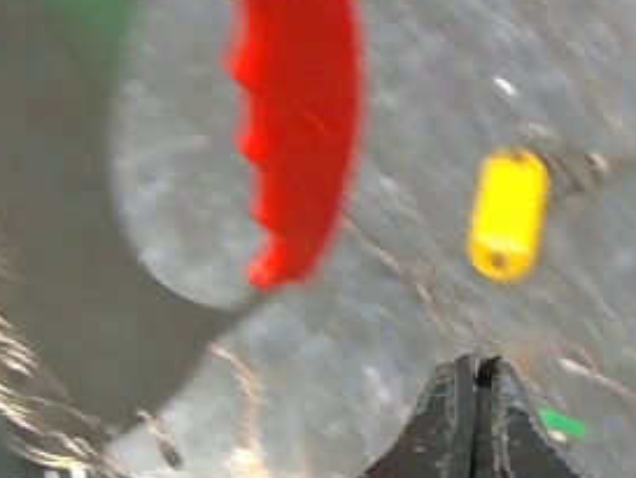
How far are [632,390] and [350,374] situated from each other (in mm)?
90

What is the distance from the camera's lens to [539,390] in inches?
12.35

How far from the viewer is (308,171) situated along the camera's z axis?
21.6cm

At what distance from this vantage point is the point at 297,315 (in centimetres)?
33.7

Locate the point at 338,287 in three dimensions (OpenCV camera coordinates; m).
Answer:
(0.008, 0.016, 0.339)

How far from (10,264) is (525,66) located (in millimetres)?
247

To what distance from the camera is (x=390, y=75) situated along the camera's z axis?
37.5 centimetres

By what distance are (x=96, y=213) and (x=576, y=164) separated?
0.709 ft

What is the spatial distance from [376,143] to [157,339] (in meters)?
0.178

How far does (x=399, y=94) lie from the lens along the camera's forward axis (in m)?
0.371

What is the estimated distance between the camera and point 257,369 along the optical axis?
1.081ft

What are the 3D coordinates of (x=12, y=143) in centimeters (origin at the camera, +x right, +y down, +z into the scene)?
(-4.3, -1.4, 15.6)

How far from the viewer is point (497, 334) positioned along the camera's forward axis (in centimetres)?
32.4

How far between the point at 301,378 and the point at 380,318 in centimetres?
3.2

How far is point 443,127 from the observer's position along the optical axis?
0.362m

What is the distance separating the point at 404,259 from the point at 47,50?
0.205 m

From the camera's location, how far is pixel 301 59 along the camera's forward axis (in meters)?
0.190

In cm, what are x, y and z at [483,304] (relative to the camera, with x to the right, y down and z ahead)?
(5.5, 2.2, 33.0)
